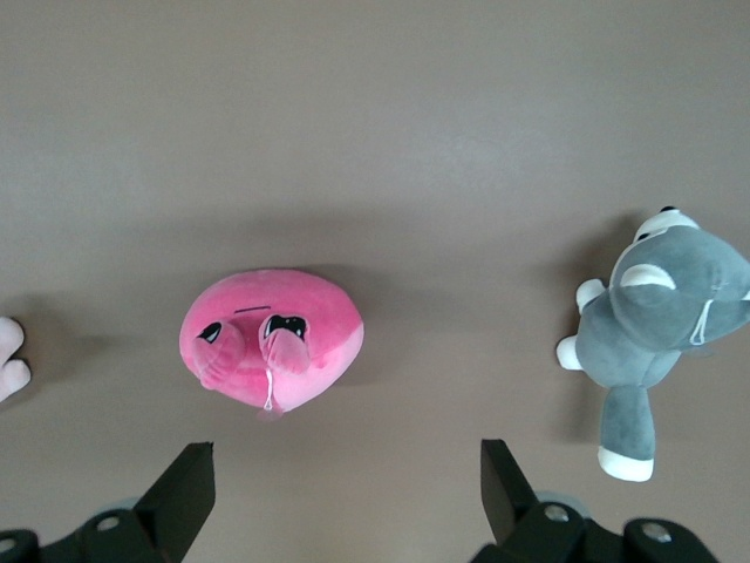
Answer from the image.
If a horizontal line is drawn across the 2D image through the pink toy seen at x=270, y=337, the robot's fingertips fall below it.
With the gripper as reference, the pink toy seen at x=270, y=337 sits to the left.
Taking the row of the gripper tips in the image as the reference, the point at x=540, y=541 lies below it.
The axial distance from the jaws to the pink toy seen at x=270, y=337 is 212 mm.
